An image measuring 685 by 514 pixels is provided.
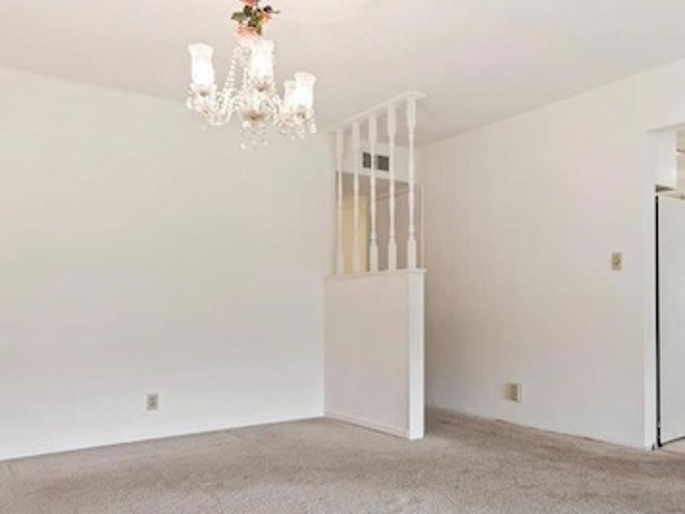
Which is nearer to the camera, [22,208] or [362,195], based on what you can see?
[22,208]

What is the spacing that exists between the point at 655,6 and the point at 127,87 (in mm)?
3357

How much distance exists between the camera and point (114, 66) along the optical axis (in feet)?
13.6

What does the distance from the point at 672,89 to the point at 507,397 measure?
2.53m

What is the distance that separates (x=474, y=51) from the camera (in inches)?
144

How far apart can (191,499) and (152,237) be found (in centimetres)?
214

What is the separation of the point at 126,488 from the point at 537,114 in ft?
12.1

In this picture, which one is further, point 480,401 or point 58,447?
point 480,401

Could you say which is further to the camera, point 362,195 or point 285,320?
point 362,195

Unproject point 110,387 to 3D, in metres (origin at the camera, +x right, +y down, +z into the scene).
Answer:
(-1.54, 0.90, 4.41)

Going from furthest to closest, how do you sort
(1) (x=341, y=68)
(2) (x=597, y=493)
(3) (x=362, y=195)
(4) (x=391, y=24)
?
(3) (x=362, y=195), (1) (x=341, y=68), (4) (x=391, y=24), (2) (x=597, y=493)

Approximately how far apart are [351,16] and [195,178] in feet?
6.66

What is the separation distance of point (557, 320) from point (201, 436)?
2699 mm

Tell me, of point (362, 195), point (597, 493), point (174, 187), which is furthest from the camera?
point (362, 195)

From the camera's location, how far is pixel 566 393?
13.9 feet

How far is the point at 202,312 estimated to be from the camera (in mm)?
4776

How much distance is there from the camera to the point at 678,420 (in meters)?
3.91

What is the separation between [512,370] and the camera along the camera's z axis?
471 centimetres

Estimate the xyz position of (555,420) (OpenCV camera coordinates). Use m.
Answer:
(1.55, 1.20, 4.29)

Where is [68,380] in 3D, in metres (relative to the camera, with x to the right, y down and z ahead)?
(-1.75, 0.82, 4.28)

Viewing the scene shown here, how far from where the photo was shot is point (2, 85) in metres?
4.25

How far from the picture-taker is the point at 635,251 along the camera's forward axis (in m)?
3.80

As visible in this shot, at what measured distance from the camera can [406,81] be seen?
4.21 m
